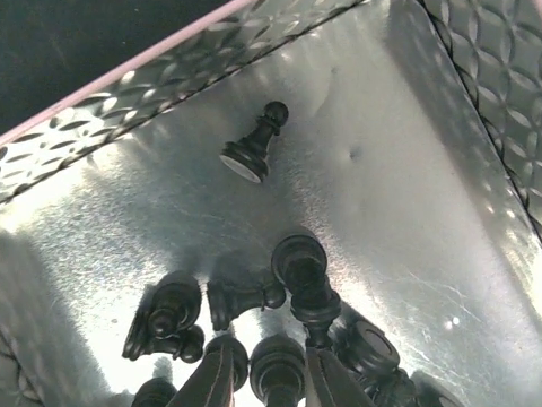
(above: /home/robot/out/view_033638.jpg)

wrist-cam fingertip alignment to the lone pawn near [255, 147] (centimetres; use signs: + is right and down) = (-0.4, -3.5)
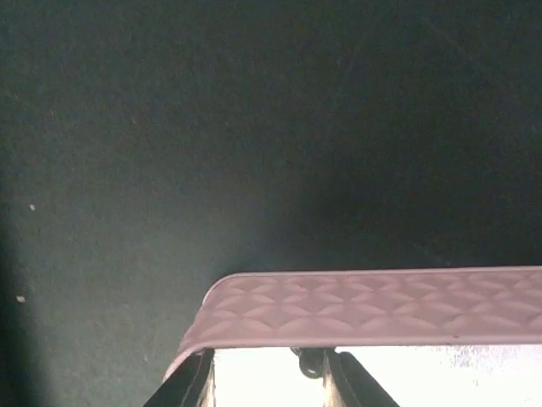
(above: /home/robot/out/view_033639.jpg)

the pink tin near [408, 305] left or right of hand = right
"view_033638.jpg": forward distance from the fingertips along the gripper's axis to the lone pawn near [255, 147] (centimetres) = 5.3
